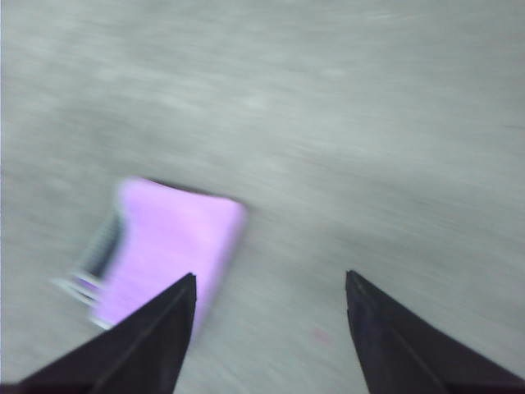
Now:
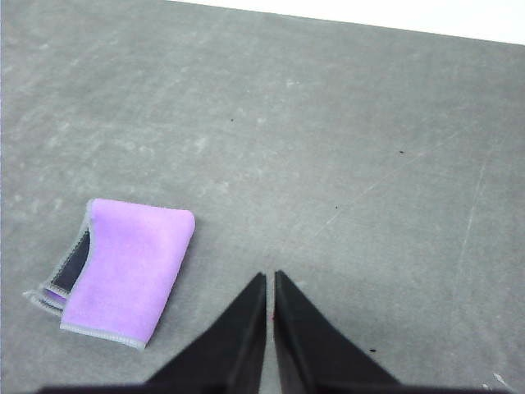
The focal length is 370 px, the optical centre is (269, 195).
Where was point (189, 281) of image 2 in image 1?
[230, 278]
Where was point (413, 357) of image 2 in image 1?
out of view
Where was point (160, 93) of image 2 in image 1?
[206, 30]
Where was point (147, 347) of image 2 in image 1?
hidden
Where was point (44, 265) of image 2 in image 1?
[81, 242]
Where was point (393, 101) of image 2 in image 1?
[506, 49]
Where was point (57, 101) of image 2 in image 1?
[94, 39]
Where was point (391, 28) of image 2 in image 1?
out of view
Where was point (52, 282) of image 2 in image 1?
[84, 269]
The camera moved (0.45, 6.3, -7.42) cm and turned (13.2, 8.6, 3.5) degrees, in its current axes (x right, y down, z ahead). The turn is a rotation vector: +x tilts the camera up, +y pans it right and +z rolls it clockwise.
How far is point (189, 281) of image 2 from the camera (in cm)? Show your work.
Match in image 1: (230, 278)
Lens distortion: small
Corrected for the turn = (230, 278) rotated by (-13.2, -8.6, -3.5) degrees = (175, 383)
Disparity in y = 383 − 281 = 102 px
Pixels from centre = 383 − 195 = 188 px
Depth = (focal length × move down − pixels from centre × move ahead) / disparity = (370 × 6.3 − 188 × (-7.42)) / 102 = (2331 − (-1394.96)) / 102 = 3725.96 / 102 = 36.5 cm
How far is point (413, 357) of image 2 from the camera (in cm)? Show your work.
Match in image 1: out of view, so can't triangulate
Estimated depth ≈ 31.8 cm
